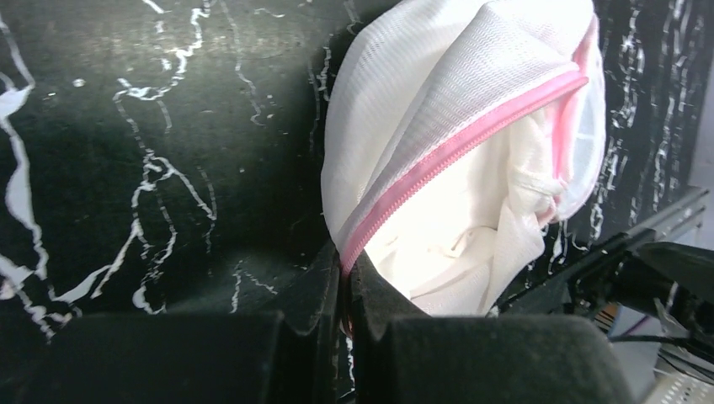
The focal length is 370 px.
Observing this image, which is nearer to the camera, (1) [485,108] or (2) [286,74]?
(1) [485,108]

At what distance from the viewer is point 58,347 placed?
3.2 cm

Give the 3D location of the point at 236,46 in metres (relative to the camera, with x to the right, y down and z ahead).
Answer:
(-0.051, -0.071, 0.162)

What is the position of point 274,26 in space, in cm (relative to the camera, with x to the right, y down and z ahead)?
(-3.5, -8.4, 16.9)

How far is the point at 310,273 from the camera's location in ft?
0.35

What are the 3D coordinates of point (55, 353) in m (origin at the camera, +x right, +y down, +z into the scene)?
(-0.026, 0.013, 0.032)

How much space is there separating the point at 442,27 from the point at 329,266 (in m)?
0.12

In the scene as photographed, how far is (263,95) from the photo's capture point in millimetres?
173

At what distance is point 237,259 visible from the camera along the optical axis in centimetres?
18.3

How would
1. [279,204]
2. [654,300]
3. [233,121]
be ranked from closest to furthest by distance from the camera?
1. [233,121]
2. [279,204]
3. [654,300]

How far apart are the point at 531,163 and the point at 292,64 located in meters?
0.14

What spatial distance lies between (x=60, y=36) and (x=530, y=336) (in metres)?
0.17

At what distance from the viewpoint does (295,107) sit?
7.19 inches

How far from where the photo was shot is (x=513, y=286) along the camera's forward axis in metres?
0.33

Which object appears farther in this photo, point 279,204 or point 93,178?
point 279,204

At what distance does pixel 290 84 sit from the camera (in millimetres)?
179

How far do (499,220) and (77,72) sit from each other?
0.21m

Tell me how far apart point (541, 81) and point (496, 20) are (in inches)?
1.21

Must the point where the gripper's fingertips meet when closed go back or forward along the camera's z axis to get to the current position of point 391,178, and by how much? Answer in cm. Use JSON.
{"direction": "back", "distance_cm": 4.3}

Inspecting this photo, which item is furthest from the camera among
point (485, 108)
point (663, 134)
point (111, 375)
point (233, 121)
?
point (663, 134)

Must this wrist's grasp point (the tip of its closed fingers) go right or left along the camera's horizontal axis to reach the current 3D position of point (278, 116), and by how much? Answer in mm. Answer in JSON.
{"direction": "left", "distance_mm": 33}

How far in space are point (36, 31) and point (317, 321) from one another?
14.4 centimetres

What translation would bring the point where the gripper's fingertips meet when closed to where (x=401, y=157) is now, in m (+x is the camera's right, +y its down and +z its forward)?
(0.017, -0.032, -0.041)

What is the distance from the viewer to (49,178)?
13.6cm

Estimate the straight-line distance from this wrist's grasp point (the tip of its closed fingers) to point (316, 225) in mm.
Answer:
57

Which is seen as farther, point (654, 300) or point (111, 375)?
point (654, 300)

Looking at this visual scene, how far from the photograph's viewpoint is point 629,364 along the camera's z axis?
0.56 meters
